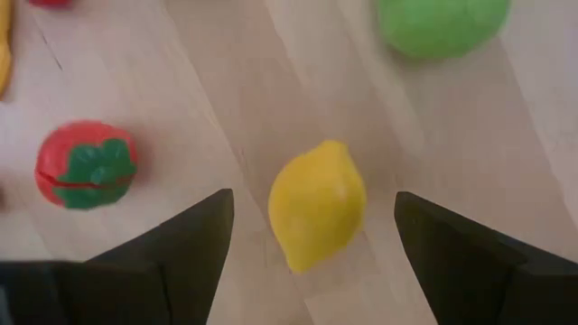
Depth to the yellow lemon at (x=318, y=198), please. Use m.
0.115 metres
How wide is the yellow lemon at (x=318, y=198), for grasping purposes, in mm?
44 millimetres
